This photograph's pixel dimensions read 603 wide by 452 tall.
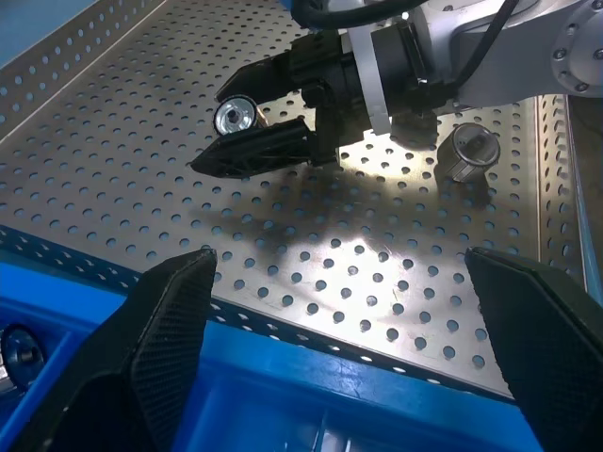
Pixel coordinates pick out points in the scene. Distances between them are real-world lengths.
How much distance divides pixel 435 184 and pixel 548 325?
0.669 ft

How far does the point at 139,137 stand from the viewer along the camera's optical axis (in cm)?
30.1

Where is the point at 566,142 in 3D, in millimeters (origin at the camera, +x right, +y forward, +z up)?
(182, 251, 58)

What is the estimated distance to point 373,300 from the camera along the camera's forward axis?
0.213 m

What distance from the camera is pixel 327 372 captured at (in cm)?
13.8

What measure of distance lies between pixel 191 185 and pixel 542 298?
239 millimetres

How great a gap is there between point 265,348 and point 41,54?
0.341 m

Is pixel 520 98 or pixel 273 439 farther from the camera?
pixel 520 98

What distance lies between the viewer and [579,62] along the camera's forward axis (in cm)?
17.4

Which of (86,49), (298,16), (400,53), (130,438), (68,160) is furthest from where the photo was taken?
(86,49)

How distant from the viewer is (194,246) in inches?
9.34

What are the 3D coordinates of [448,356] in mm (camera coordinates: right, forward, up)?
(77, 192, -67)

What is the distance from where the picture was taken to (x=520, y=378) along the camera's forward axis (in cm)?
7.7

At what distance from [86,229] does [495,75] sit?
10.44 inches

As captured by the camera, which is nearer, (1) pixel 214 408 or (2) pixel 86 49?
(1) pixel 214 408

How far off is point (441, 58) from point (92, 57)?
34.0 cm

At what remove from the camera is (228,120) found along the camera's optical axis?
9.36 inches

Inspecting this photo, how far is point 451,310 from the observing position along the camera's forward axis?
20.6cm

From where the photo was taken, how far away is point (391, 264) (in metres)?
0.225

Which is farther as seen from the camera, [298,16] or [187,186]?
[187,186]

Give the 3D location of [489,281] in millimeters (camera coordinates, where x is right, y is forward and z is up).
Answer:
(46, 90, -13)

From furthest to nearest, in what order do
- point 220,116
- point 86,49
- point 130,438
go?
point 86,49 → point 220,116 → point 130,438

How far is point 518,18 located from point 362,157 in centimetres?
13.0
